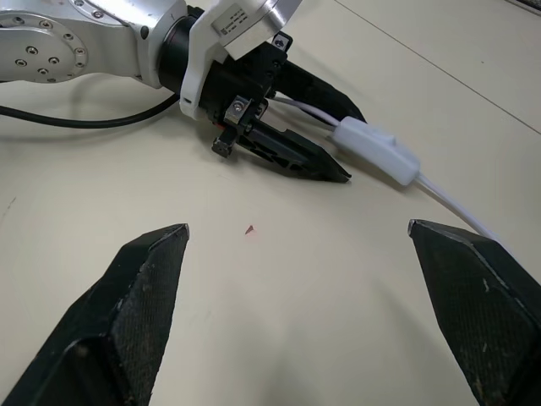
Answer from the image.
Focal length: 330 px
the spot at <240, 197> or the spot at <499, 255> nearer camera: the spot at <499, 255>
distance camera to the spot at <47, 35>: 18.1 cm
farther item, the spot at <111, 138> vs the spot at <57, 63>: the spot at <111, 138>
measured distance the spot at <57, 63> to the switch at <378, 151>: 20.1 cm
the switch at <378, 151> depth: 20.9 cm
measured depth of the spot at <351, 180>: 21.9 cm
the spot at <303, 175> camera distance: 22.0 cm
